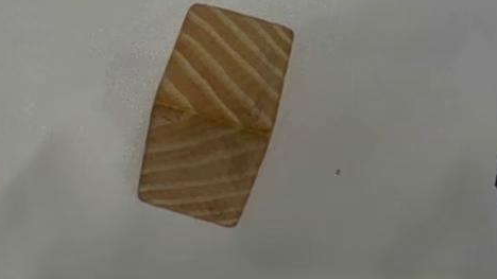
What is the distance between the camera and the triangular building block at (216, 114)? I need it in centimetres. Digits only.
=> 13.7
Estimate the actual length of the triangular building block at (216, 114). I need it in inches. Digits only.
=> 1.9
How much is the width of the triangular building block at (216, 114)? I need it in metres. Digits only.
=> 0.024
